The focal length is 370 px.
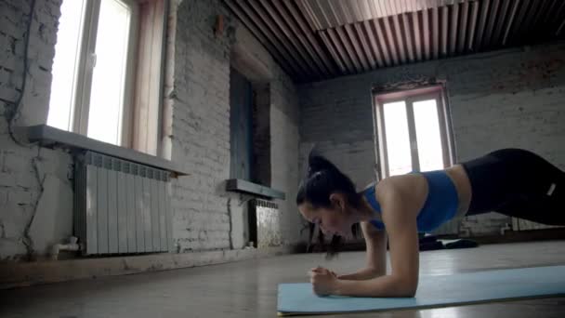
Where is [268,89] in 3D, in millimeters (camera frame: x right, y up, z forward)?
(-228, 1098, 5910)

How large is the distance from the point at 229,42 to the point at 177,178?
2.13 metres

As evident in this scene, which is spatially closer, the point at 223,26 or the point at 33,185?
the point at 33,185

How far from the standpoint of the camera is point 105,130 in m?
3.03

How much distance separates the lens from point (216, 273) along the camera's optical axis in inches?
101

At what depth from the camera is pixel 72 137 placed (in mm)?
2320

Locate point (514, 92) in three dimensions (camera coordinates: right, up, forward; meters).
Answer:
(3.68, 1.05, 5.91)

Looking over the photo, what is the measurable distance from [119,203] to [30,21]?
1.26 metres

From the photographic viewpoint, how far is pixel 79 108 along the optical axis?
2674mm

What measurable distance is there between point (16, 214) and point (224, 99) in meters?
2.68

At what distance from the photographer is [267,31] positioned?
5.20m

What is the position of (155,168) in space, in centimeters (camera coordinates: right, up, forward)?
(-105, -8, 310)

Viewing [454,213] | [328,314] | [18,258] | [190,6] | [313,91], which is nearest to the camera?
[328,314]

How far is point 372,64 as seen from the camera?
21.3 ft

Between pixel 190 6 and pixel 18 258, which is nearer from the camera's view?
pixel 18 258

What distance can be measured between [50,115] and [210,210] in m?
1.82

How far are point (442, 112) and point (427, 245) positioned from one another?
270 centimetres

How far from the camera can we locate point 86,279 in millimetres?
2297

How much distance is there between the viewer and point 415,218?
1177mm

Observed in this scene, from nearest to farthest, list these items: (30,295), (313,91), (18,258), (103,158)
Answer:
1. (30,295)
2. (18,258)
3. (103,158)
4. (313,91)

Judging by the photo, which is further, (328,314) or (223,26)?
(223,26)

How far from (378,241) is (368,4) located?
373cm

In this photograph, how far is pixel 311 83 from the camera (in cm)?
711
